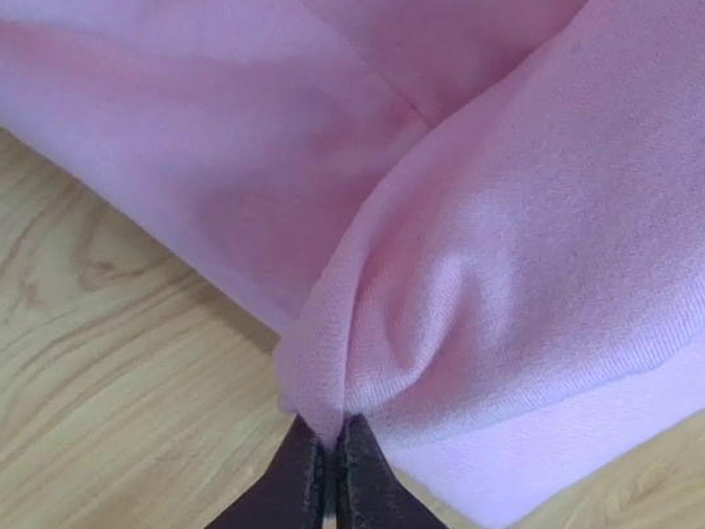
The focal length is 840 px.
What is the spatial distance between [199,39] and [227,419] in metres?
0.109

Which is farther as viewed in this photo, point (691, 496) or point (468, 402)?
point (691, 496)

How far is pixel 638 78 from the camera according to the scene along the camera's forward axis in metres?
0.134

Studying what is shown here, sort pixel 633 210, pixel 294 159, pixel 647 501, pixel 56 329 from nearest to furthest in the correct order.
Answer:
1. pixel 633 210
2. pixel 294 159
3. pixel 56 329
4. pixel 647 501

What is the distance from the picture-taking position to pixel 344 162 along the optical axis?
0.573 ft

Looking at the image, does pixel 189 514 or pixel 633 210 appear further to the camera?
pixel 189 514

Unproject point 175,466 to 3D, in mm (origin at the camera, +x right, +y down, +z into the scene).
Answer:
(-49, 56, 229)

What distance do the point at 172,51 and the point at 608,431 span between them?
0.122 meters

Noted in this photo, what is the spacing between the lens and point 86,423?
213 mm

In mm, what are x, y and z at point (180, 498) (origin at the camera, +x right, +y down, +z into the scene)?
(-49, 67, 236)

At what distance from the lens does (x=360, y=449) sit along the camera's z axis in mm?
115

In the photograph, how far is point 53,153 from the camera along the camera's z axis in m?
0.157

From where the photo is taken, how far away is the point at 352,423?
0.421 feet

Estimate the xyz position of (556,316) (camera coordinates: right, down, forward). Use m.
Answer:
(0.032, 0.008, 0.133)

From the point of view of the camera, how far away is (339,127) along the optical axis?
0.171 metres

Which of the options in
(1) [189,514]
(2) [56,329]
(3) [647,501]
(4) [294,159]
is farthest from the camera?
(3) [647,501]

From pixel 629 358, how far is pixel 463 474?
2.03 inches

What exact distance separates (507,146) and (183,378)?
114 mm

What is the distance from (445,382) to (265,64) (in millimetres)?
71

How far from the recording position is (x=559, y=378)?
0.135m

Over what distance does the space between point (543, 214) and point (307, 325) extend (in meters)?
0.041

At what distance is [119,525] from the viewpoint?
23.5 centimetres

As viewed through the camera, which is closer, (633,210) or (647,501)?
(633,210)
